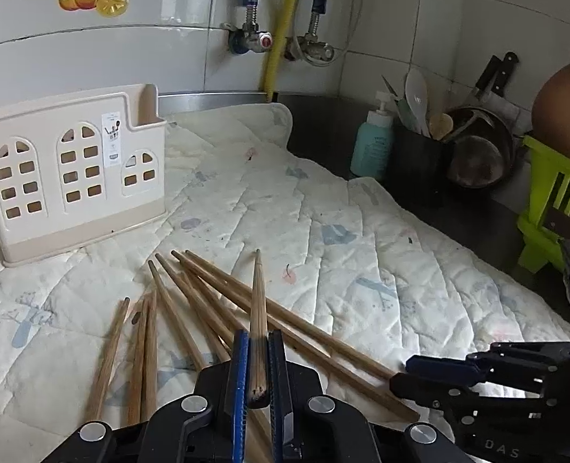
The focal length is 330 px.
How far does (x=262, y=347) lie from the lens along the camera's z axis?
0.389 feet

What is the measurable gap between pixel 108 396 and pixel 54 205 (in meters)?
0.18

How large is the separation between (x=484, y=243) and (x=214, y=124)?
0.45m

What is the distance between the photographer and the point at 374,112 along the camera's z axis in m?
0.55

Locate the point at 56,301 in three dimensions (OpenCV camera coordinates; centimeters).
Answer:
(-18.1, 5.3, 21.2)

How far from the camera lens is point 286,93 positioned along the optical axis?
0.58 metres

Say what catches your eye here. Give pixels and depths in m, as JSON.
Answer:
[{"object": "teal soap bottle", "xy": [372, 143], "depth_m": 0.551}, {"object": "beige utensil holder", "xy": [70, 172], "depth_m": 0.245}]

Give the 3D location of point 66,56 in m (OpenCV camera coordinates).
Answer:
(-0.281, -0.241, 0.319)

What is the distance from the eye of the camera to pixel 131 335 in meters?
0.20

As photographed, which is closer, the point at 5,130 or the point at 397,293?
the point at 5,130

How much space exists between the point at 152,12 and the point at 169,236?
13.12 inches

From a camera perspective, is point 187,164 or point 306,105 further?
point 306,105

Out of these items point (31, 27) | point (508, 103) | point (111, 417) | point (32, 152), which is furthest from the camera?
point (508, 103)

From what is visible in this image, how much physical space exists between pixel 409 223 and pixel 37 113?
444 mm

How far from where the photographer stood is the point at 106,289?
9.31 inches

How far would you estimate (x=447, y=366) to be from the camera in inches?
7.05

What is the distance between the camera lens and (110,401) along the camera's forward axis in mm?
156

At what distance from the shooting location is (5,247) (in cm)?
22.5
